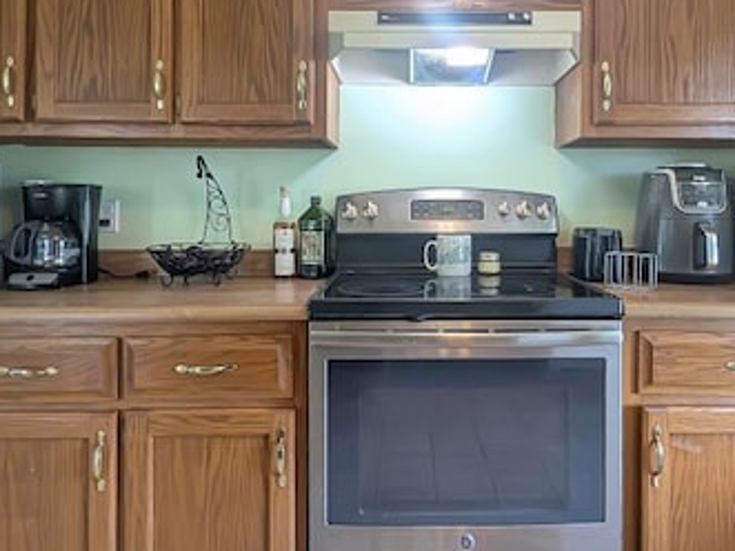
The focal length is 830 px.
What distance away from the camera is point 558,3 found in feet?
7.30

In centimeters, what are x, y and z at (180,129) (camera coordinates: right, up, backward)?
(-51, 40, -230)

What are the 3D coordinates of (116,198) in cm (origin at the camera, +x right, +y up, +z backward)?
(-78, 24, -264)

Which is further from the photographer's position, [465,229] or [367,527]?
[465,229]

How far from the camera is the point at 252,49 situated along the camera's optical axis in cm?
227

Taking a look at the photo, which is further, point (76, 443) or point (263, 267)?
point (263, 267)

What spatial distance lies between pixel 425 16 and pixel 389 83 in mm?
465

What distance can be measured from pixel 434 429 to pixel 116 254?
4.09 ft

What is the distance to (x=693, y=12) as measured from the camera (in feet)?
7.23

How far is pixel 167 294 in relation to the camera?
6.89ft

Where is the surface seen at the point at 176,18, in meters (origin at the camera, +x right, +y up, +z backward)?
(-0.51, 0.69, -2.28)

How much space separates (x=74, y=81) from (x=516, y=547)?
1.66 m

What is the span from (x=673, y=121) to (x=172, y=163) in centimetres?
151

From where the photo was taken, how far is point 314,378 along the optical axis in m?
1.90

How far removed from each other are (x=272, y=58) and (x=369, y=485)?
115cm

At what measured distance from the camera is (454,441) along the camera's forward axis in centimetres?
191

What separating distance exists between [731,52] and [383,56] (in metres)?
0.96

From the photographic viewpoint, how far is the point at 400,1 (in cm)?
225

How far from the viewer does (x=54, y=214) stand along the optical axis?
7.99ft

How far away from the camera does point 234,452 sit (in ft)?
6.34
